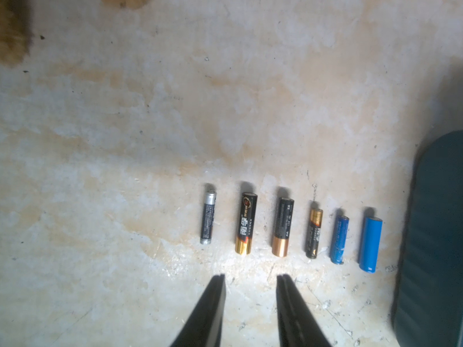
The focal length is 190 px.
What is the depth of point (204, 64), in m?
0.159
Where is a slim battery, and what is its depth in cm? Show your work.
Position in the image: (248, 205)
Endpoints: (242, 254), (249, 192)
Size in the image = √((249 - 242)² + (254 - 192)²) = 62 px
Actual size ≈ 5.0 cm
Depth = focal length · actual size / size in the image = 190 · 5.0 / 62 = 15.3 cm
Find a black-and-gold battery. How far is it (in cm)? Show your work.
Position in the image: (284, 211)
Endpoints: (278, 256), (286, 198)
Size in the image = √((286 - 278)² + (256 - 198)²) = 59 px
Actual size ≈ 4.9 cm
Depth = focal length · actual size / size in the image = 190 · 4.9 / 59 = 15.8 cm
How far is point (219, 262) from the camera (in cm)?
17.6
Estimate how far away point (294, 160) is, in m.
0.176
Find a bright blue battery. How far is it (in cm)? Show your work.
Position in the image: (373, 223)
Endpoints: (366, 271), (373, 217)
Size in the image = √((373 - 366)² + (271 - 217)²) = 54 px
Actual size ≈ 4.9 cm
Depth = focal length · actual size / size in the image = 190 · 4.9 / 54 = 17.2 cm
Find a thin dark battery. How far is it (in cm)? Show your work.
Position in the image: (315, 217)
Endpoints: (310, 258), (317, 208)
Size in the image = √((317 - 310)² + (258 - 208)²) = 50 px
Actual size ≈ 4.3 cm
Depth = focal length · actual size / size in the image = 190 · 4.3 / 50 = 16.3 cm
